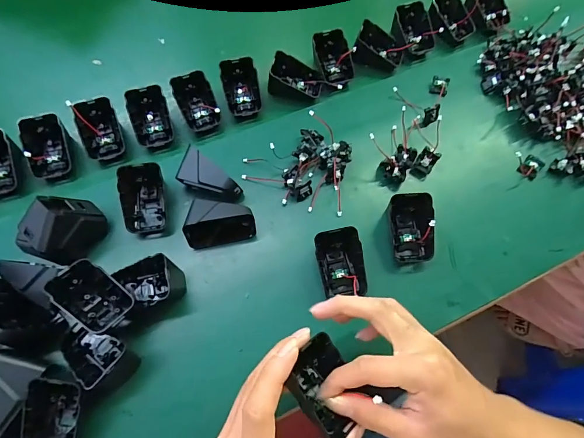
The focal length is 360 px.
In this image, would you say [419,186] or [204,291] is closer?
[204,291]

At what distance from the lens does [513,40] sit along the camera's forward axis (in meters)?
0.483

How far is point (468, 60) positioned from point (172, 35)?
593 mm

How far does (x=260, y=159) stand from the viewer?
414 mm

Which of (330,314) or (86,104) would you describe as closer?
(330,314)

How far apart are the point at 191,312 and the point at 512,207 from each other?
0.373 m

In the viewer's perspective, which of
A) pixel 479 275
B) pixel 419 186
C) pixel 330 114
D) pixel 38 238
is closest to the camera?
pixel 38 238

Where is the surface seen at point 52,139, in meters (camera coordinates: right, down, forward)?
(-0.275, -0.091, 0.408)

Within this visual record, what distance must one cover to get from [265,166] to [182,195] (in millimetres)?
99

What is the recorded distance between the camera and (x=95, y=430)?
12.15 inches

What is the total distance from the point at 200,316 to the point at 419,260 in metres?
0.230

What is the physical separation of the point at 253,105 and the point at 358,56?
0.170 meters

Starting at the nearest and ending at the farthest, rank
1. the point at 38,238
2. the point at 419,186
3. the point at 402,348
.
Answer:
the point at 402,348
the point at 38,238
the point at 419,186

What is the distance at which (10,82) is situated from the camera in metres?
0.691

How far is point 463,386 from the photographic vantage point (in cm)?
24.4

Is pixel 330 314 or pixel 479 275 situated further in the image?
pixel 479 275

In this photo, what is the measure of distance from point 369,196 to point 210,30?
61.3 centimetres

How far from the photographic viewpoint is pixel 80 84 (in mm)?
733

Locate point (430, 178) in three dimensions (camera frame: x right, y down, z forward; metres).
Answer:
(0.163, -0.047, 0.420)

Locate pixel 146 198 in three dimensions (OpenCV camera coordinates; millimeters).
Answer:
(-158, -22, 386)

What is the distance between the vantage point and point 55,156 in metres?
0.407

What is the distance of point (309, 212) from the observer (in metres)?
0.395

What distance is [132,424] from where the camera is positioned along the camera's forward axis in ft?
1.025
